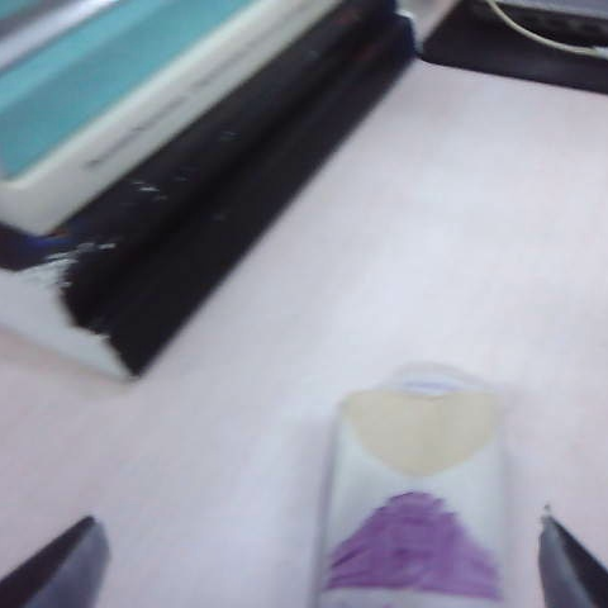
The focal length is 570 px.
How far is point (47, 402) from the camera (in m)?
0.221
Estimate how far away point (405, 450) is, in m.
0.177
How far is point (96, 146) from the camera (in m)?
0.222
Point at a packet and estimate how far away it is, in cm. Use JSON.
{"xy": [417, 507], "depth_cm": 16.4}
